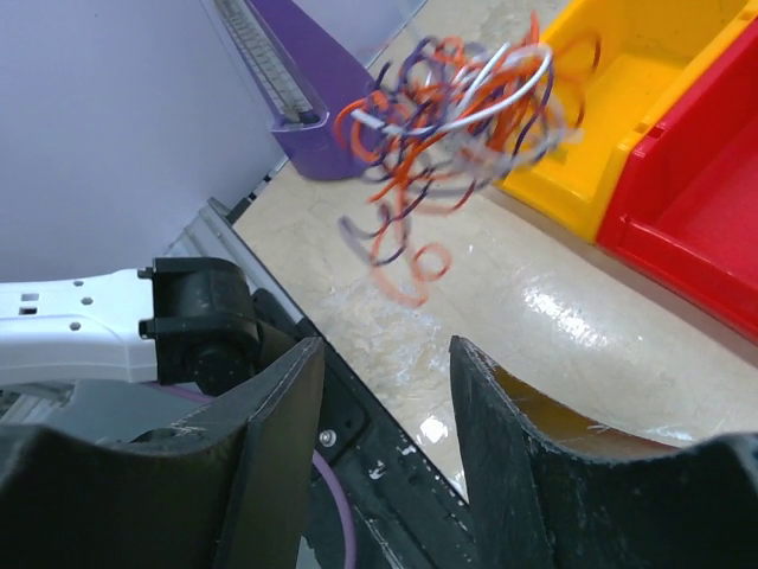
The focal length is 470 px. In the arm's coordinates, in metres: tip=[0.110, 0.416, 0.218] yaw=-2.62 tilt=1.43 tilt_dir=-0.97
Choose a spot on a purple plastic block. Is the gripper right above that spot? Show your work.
Purple plastic block: pixel (327, 74)
Spot straight below the gripper: (541, 457)
Offset right in the picture ≈ -0.117 m
Offset up in the picture ≈ 0.341 m
Picture right, in the arm's axes = (cos(yaw), sin(yaw)) = (cos(-2.62), sin(-2.62)) = (-0.867, -0.498)
Picture up, in the arm's axes = (-sin(yaw), cos(yaw)) = (0.498, -0.867)
Move = offset right * picture right + offset up * picture up = -0.117 * (-0.867, -0.498) + 0.341 * (0.498, -0.867) = (0.271, -0.237) m
Goal = tip + move = (0.110, 0.416) + (0.271, -0.237) = (0.381, 0.179) m
Length of the move = sqrt(0.271^2 + (-0.237)^2) = 0.360 m
Lined up (within 0.02 m)? 0.360 >= 0.02, so no
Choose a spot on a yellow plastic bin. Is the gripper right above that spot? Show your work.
Yellow plastic bin: pixel (659, 42)
Spot straight below the gripper: (541, 457)
Offset right in the picture ≈ 0.148 m
Offset up in the picture ≈ 0.290 m
Picture right, in the arm's axes = (cos(yaw), sin(yaw)) = (cos(-2.62), sin(-2.62)) = (-0.867, -0.498)
Picture up, in the arm's axes = (-sin(yaw), cos(yaw)) = (0.498, -0.867)
Move = offset right * picture right + offset up * picture up = 0.148 * (-0.867, -0.498) + 0.290 * (0.498, -0.867) = (0.016, -0.325) m
Goal = tip + move = (0.110, 0.416) + (0.016, -0.325) = (0.126, 0.091) m
Length of the move = sqrt(0.016^2 + (-0.325)^2) = 0.325 m
Lined up (within 0.02 m)? 0.325 >= 0.02, so no
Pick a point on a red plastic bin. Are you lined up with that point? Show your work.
Red plastic bin: pixel (680, 222)
Spot straight below the gripper: (541, 457)
Offset right in the picture ≈ 0.119 m
Offset up in the picture ≈ 0.140 m
Picture right, in the arm's axes = (cos(yaw), sin(yaw)) = (cos(-2.62), sin(-2.62)) = (-0.867, -0.498)
Picture up, in the arm's axes = (-sin(yaw), cos(yaw)) = (0.498, -0.867)
Move = offset right * picture right + offset up * picture up = 0.119 * (-0.867, -0.498) + 0.140 * (0.498, -0.867) = (-0.033, -0.181) m
Goal = tip + move = (0.110, 0.416) + (-0.033, -0.181) = (0.077, 0.235) m
Length of the move = sqrt((-0.033)^2 + (-0.181)^2) = 0.184 m
Lined up (within 0.02 m)? 0.184 >= 0.02, so no
